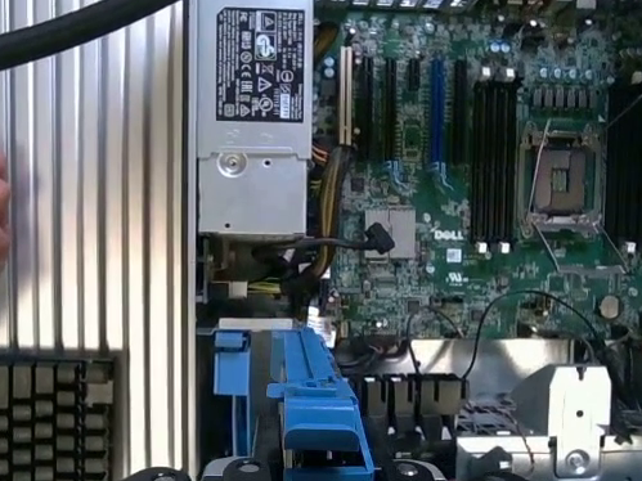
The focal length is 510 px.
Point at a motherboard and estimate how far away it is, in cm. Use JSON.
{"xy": [499, 169], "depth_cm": 44.8}
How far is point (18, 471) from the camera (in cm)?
42.9
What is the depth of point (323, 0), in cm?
42.3
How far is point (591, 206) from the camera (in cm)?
45.5
